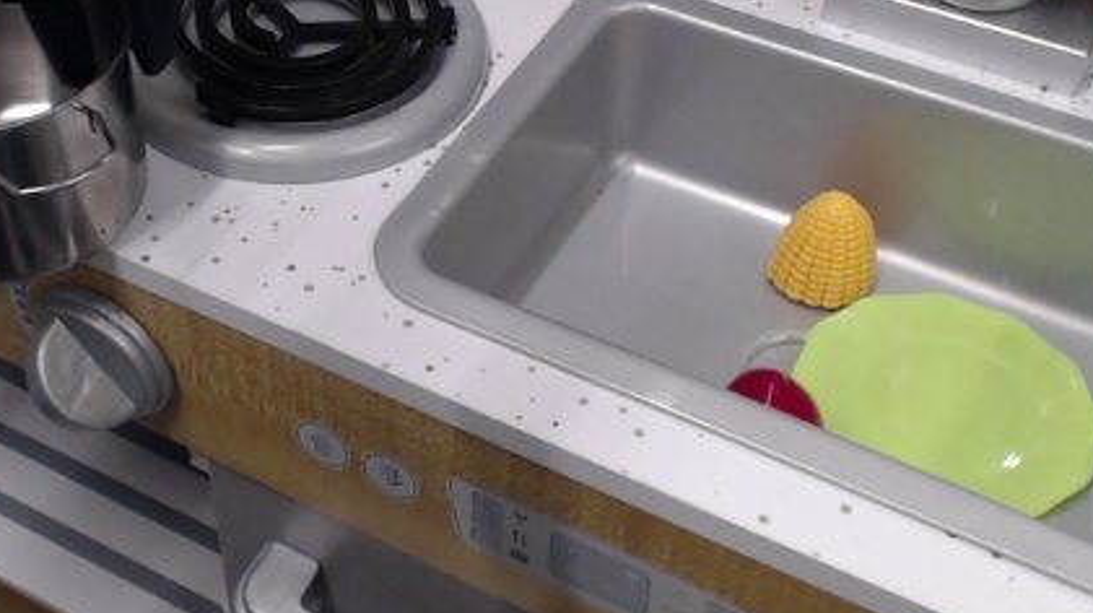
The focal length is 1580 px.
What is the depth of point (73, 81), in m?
0.493
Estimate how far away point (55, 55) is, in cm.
48.4
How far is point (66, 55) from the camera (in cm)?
48.6
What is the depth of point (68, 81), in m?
0.492
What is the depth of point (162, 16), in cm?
49.2
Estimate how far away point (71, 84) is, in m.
0.493
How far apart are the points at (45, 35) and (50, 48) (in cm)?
0.5
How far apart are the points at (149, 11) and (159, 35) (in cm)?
1.0
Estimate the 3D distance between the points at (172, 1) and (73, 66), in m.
0.037
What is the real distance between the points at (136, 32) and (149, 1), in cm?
2.4
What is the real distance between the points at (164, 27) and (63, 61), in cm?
3.3
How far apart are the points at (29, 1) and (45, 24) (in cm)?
0.9
